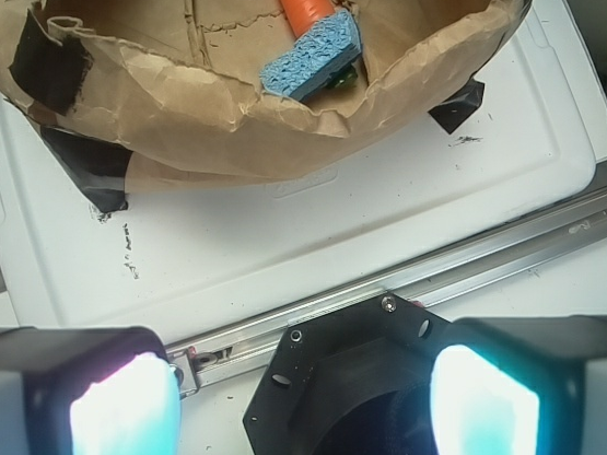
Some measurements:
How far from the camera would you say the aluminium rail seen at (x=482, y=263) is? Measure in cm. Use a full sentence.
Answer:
From the viewpoint of this photo, the aluminium rail seen at (x=482, y=263) is 23.9 cm away.
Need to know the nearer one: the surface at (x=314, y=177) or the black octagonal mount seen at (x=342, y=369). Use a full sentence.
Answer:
Of the surface at (x=314, y=177) and the black octagonal mount seen at (x=342, y=369), the shallower in depth is the black octagonal mount seen at (x=342, y=369).
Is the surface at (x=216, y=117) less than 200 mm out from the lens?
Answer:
Yes
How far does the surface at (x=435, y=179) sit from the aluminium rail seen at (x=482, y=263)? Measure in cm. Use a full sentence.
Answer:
The actual distance between the aluminium rail seen at (x=482, y=263) and the surface at (x=435, y=179) is close to 6.3 cm.
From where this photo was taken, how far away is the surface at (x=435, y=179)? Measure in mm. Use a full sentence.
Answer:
The surface at (x=435, y=179) has a depth from the camera of 241 mm.
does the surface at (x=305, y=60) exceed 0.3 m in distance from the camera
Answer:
No
